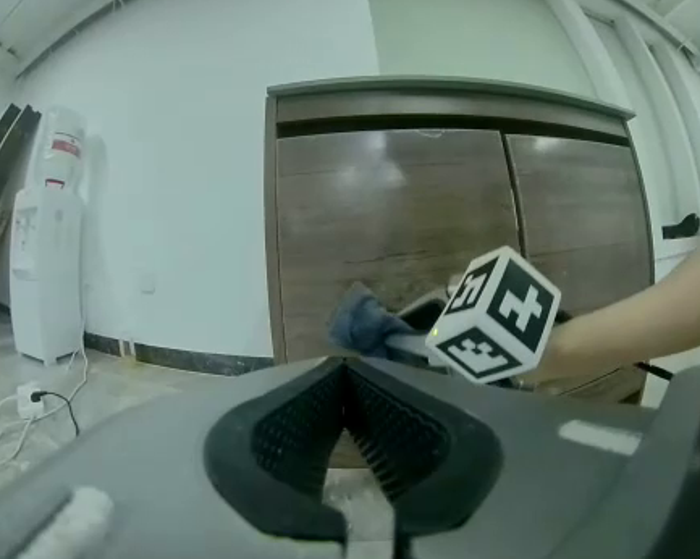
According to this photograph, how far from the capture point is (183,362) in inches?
35.51

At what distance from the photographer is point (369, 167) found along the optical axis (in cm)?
31.3

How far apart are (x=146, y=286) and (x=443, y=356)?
116.1 cm

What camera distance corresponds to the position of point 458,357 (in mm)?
187

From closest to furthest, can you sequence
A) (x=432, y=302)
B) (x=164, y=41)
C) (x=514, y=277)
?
(x=514, y=277) < (x=432, y=302) < (x=164, y=41)

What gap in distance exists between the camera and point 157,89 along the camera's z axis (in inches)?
30.49

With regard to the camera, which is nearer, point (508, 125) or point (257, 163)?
point (508, 125)

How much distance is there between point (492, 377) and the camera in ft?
0.581

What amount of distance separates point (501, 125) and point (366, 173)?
0.799 feet

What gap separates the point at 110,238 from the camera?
32.95 inches

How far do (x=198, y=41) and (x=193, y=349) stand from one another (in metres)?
1.522

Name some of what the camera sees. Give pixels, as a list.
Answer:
- white water dispenser (49, 236)

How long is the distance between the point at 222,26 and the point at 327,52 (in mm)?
643

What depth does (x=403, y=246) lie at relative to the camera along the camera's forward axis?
1.057ft

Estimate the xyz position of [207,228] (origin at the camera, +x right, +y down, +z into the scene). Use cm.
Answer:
(-55.1, -18.5, 84.0)

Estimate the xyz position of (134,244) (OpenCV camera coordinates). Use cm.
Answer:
(-94.2, -12.1, 84.2)

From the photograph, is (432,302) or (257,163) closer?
(432,302)

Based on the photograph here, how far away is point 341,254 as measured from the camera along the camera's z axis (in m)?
0.322
